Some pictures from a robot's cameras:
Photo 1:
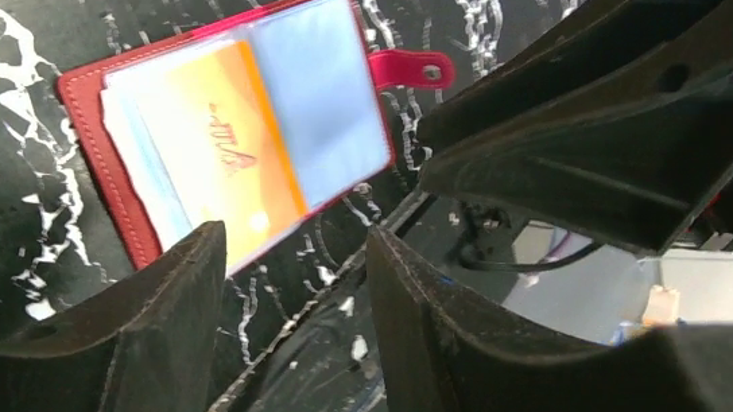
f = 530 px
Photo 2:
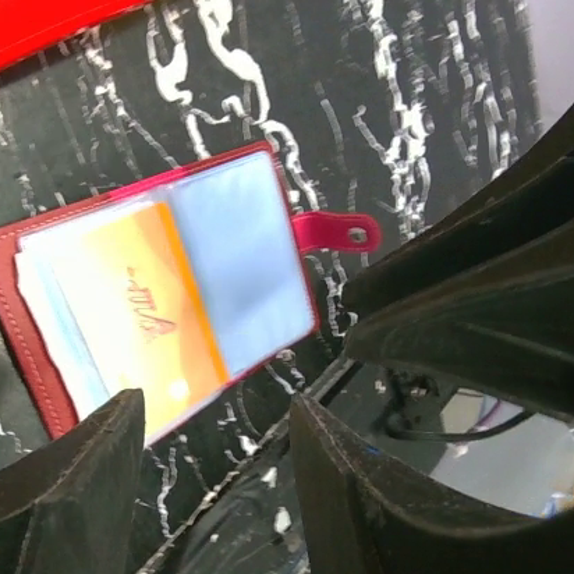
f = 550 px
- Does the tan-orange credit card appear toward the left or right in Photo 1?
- left
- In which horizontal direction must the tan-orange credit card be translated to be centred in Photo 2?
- right
